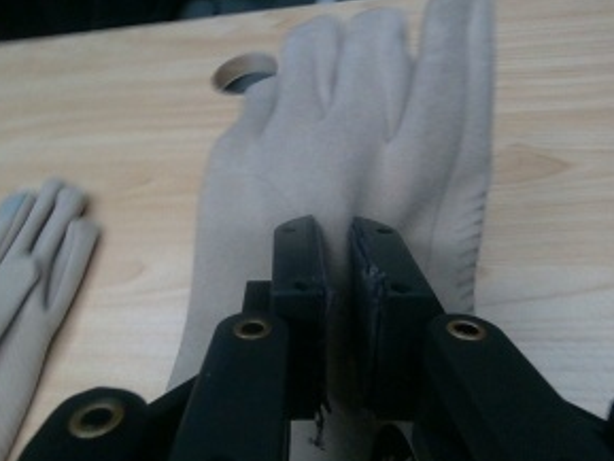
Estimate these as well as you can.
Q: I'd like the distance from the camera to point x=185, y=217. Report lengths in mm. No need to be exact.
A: Maybe 255 millimeters.
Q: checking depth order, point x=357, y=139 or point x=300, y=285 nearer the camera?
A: The nearer one is point x=300, y=285.
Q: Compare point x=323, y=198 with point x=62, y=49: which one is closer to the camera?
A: Point x=323, y=198.
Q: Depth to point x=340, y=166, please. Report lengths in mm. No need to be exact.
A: Estimated at 155 millimeters.
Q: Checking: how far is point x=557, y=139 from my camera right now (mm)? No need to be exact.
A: Somewhere near 246 millimeters.
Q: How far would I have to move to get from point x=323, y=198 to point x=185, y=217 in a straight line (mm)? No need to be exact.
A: Close to 130 millimeters.
